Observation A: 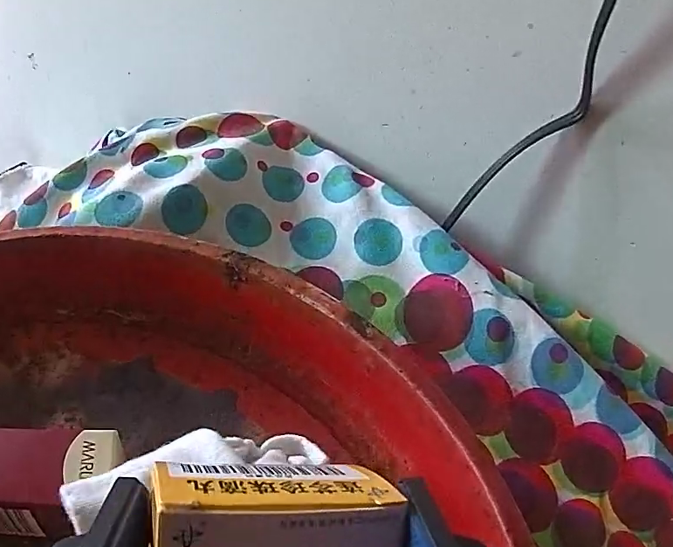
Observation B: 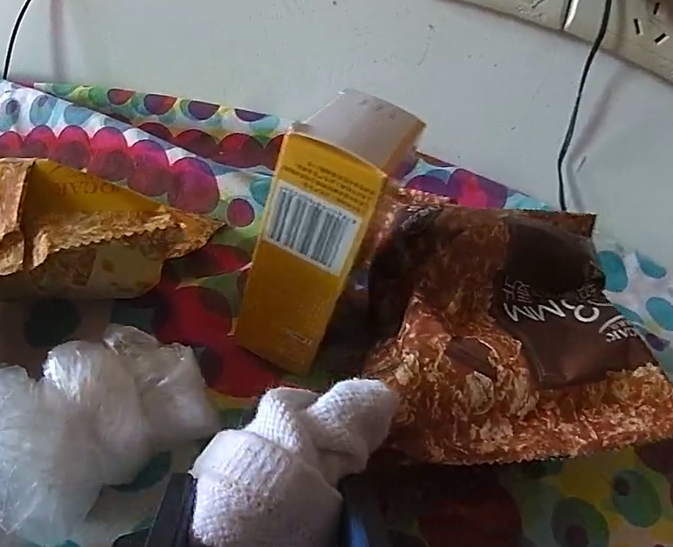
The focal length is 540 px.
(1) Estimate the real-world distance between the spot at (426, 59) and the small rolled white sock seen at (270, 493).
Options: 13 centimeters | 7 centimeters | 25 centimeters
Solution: 25 centimeters
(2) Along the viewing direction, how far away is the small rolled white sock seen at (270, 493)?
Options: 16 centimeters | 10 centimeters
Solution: 10 centimeters
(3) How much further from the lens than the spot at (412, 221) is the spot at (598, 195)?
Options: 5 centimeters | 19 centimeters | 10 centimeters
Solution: 10 centimeters
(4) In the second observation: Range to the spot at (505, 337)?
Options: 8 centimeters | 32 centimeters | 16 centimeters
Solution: 16 centimeters
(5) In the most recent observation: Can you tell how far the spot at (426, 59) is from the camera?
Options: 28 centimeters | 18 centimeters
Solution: 28 centimeters
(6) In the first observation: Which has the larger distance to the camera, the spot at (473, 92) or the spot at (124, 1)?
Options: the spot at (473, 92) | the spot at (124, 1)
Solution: the spot at (124, 1)
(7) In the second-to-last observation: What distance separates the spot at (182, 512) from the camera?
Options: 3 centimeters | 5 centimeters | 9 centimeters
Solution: 9 centimeters
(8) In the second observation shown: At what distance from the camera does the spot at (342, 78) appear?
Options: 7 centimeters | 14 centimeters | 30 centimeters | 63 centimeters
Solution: 30 centimeters
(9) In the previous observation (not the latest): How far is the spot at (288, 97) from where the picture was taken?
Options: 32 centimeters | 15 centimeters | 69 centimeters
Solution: 32 centimeters
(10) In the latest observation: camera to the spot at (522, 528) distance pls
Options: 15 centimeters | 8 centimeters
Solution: 15 centimeters
